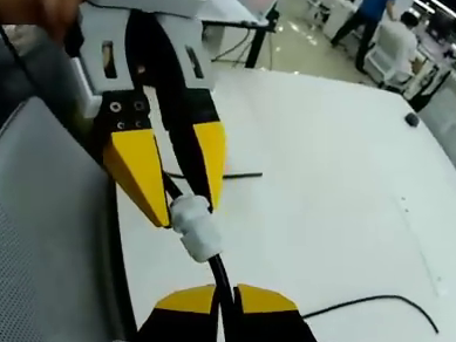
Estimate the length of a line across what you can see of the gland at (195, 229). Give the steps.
True size ≈ 3.4 cm
Edges: (183, 196), (207, 261)
Size in the image = √((207 - 183)² + (261 - 196)²) = 69 px
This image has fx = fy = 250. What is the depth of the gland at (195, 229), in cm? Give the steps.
Distance from the camera = focal length × true size / size in the image = 250 × 3.4 / 69 = 12.3 cm
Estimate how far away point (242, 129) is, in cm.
49.9
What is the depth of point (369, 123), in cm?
65.9
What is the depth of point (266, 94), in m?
0.602
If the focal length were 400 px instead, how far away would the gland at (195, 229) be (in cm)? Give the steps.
Distance from the camera = focal length × true size / size in the image = 400 × 3.4 / 69 = 19.7 cm
